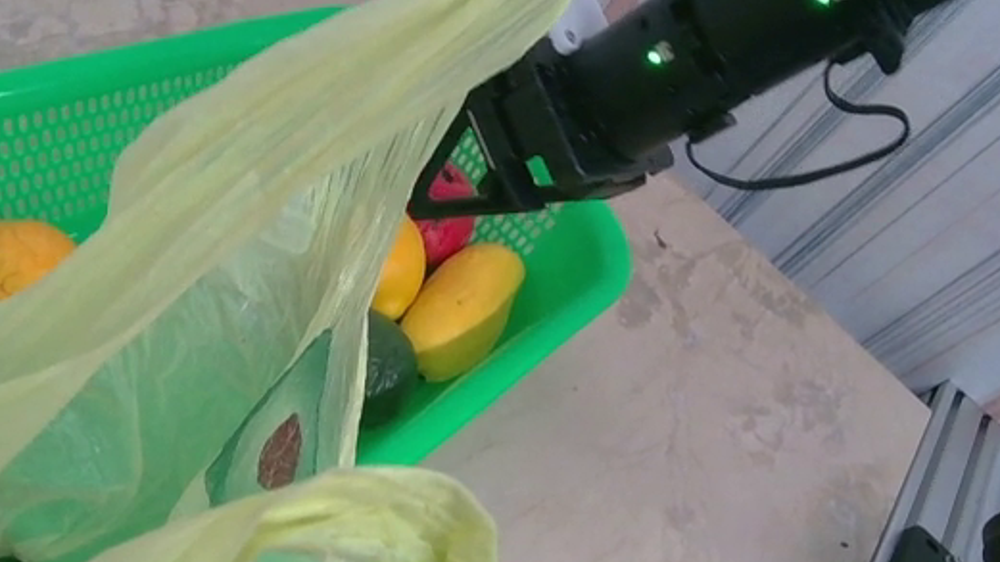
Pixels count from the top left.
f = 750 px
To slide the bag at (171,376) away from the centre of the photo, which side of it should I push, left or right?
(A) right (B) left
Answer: (A) right
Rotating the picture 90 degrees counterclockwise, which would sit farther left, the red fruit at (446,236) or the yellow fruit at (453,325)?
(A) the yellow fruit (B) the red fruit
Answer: (B) the red fruit
